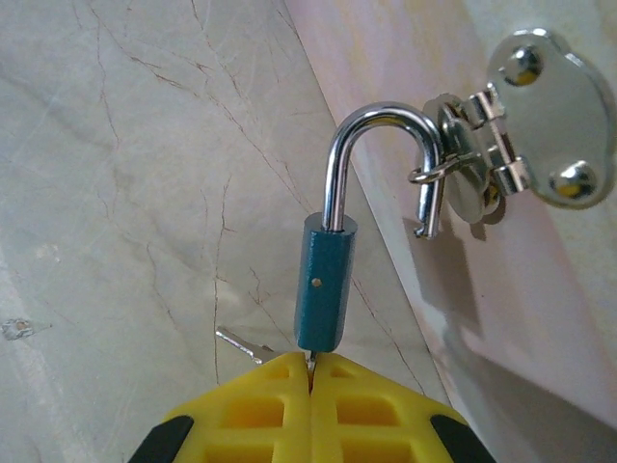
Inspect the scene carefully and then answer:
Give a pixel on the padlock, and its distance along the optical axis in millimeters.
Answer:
(324,281), 74 millimeters

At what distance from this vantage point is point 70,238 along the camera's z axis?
104mm

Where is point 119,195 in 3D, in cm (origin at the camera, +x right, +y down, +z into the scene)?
(-5.3, -1.1, 10.8)

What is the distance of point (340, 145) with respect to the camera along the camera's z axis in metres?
0.070

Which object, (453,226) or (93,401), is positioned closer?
(453,226)

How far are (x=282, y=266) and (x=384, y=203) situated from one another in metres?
0.036

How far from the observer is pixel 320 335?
0.250 feet

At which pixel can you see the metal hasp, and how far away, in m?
[540, 116], 0.046 m

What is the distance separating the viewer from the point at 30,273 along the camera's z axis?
10.2cm

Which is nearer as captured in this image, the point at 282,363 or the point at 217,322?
the point at 282,363

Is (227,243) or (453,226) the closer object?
(453,226)

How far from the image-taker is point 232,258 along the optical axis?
0.370 ft

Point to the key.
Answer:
[309,357]

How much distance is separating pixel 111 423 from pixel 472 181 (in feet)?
0.360

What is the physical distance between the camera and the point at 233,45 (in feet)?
0.382

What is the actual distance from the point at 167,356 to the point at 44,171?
0.062 meters

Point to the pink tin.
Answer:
(540, 300)

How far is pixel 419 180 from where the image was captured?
0.066m

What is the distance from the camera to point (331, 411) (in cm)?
6.6

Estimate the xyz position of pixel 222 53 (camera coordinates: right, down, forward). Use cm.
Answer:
(-2.5, -5.5, 11.6)

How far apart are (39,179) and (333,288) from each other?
8.8 centimetres
